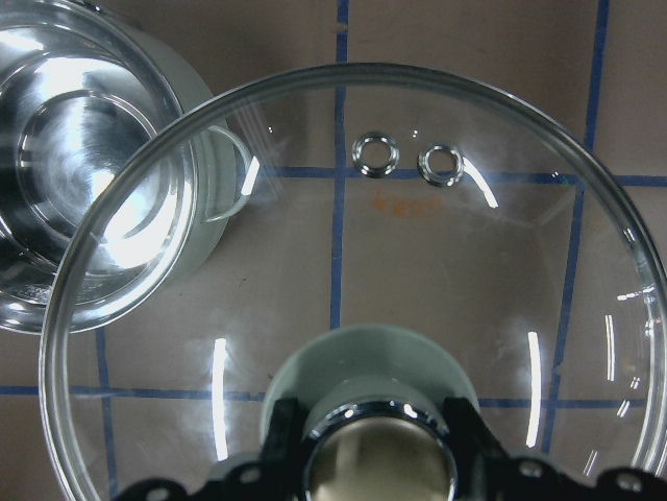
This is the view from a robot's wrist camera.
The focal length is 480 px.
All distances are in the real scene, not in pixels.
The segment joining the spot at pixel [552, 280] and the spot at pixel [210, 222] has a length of 0.31 meters.
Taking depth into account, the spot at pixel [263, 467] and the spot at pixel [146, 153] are 0.12 meters apart.
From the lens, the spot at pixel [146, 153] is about 0.18 meters away.
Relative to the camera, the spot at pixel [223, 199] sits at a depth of 0.38 meters.
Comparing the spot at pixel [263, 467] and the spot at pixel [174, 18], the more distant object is the spot at pixel [174, 18].
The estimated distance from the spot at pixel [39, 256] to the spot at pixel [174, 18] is 0.24 meters.
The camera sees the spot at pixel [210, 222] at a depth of 0.38 meters.
